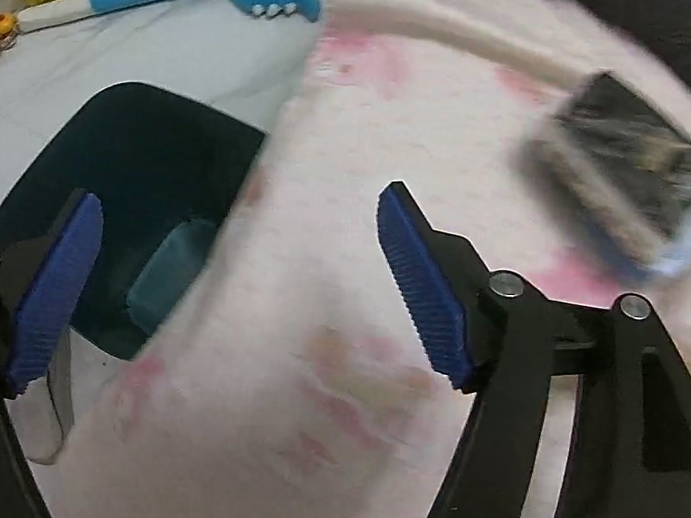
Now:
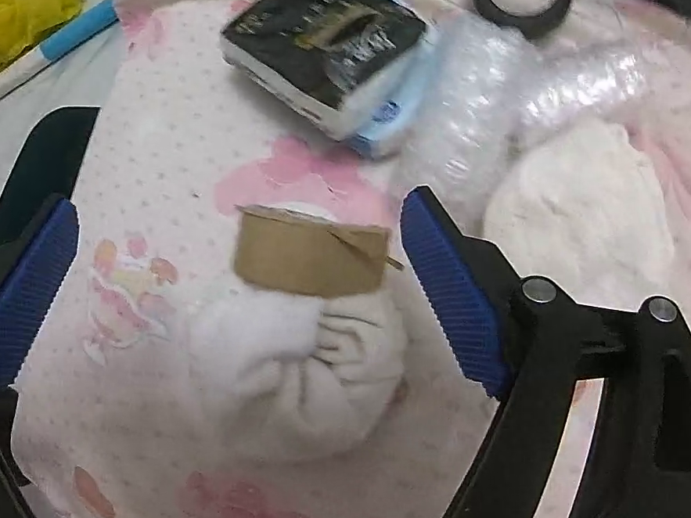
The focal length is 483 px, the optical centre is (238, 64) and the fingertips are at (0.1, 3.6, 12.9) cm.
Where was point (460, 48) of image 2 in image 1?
out of view
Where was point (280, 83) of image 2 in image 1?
[615, 199]
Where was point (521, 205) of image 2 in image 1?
out of view
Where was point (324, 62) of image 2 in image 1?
[658, 191]
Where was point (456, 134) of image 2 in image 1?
out of view
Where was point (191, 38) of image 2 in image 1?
[453, 94]
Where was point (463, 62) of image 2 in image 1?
out of view
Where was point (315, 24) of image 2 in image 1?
[640, 143]
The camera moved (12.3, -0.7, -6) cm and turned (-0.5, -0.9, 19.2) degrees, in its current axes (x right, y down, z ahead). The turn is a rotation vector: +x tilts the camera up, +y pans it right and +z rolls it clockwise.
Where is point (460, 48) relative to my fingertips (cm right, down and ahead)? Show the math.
Same point in image 1: out of view, so can't triangulate
Depth by eye ≈ 14.6 cm
Right of the camera ≈ 7.3 cm
Down from the camera ≈ -0.5 cm
Offset = (right, down, depth) − fingertips = (7.3, -0.5, 14.6) − (0.1, 3.6, 12.9) = (7.2, -4.1, 1.7) cm
Would the fingertips close on that exact spot? no
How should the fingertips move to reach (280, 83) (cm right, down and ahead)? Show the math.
Same point in image 1: (615, 199)
Lens distortion: too large to triangulate
Depth by eye ≈ 18.1 cm
Right of the camera = (x − centre x) × depth ÷ focal length = (280 − 238) × 18.1 ÷ 483 = 1.6 cm
Down from the camera = (y − centre y) × depth ÷ focal length = (83 − 64) × 18.1 ÷ 483 = 0.7 cm
Offset = (right, down, depth) − fingertips = (1.6, 0.7, 18.1) − (0.1, 3.6, 12.9) = (1.5, -2.9, 5.2) cm
Would the fingertips close on that exact spot? no
